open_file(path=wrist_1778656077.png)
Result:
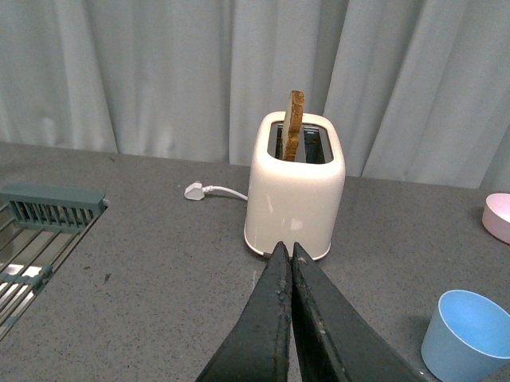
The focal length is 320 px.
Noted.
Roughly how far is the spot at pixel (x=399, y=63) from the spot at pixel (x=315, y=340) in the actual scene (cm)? 64.9 cm.
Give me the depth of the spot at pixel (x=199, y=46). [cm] 61.5 cm.
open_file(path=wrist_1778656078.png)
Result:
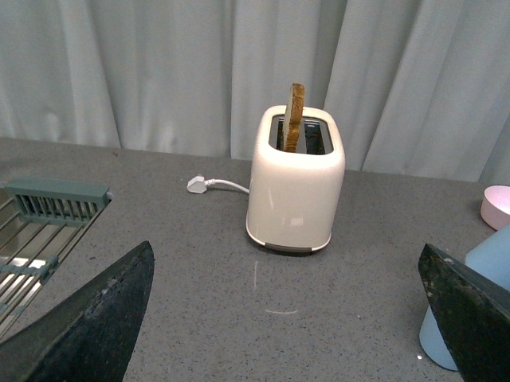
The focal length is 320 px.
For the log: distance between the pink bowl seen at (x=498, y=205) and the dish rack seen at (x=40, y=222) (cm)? 89.0 cm.
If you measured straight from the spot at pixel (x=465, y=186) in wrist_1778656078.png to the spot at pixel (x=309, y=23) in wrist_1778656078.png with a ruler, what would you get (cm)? 48.7 cm.
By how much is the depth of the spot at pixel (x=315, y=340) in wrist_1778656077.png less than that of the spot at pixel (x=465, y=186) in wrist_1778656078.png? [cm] 63.2 cm.
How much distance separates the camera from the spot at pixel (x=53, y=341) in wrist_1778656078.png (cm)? 6.0 cm.
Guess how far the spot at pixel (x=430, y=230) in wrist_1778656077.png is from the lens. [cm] 57.7 cm.
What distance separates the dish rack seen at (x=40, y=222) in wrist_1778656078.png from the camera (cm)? 61.1 cm.
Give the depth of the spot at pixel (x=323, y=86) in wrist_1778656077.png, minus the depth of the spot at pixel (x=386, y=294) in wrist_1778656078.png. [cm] 19.9 cm.
